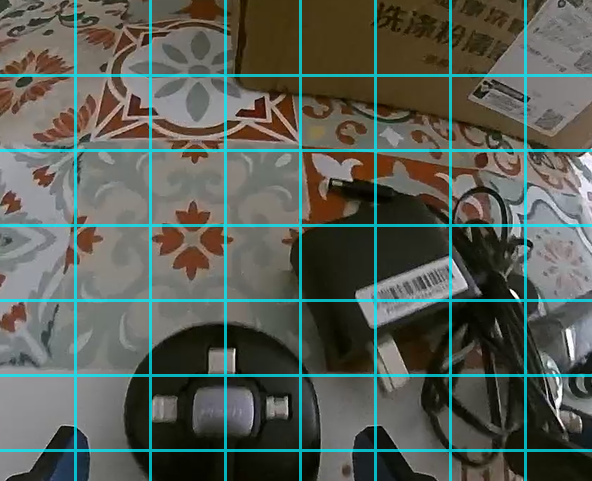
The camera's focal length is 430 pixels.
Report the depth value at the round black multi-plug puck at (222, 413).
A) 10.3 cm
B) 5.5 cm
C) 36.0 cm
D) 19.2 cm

A) 10.3 cm

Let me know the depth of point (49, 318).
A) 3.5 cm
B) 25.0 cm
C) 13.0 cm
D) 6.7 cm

C) 13.0 cm

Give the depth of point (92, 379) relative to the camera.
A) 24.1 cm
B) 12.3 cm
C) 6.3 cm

B) 12.3 cm

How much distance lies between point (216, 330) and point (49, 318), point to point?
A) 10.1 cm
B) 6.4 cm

B) 6.4 cm

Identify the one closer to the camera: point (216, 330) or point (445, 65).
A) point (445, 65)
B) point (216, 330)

B) point (216, 330)

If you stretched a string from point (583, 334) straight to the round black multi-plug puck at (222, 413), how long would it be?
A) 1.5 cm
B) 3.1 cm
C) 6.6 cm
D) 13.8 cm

D) 13.8 cm

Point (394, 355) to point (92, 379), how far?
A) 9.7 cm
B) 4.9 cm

A) 9.7 cm

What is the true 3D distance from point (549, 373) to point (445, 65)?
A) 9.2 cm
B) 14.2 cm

B) 14.2 cm

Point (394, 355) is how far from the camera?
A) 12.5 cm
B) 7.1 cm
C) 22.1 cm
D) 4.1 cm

A) 12.5 cm

